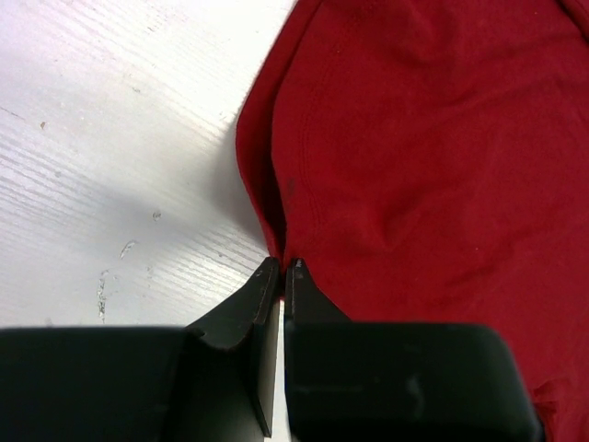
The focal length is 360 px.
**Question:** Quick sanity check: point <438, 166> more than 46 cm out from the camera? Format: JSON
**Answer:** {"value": false}

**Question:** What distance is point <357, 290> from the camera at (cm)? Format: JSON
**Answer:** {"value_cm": 23.2}

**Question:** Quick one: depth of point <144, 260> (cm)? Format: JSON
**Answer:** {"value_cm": 18.1}

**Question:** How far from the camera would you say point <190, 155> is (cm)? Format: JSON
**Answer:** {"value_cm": 17.7}

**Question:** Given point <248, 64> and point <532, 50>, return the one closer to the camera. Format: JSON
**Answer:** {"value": "point <248, 64>"}

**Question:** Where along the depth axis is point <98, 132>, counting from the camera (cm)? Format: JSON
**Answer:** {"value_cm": 16.0}

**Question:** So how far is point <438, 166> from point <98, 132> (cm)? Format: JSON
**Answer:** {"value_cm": 19.4}

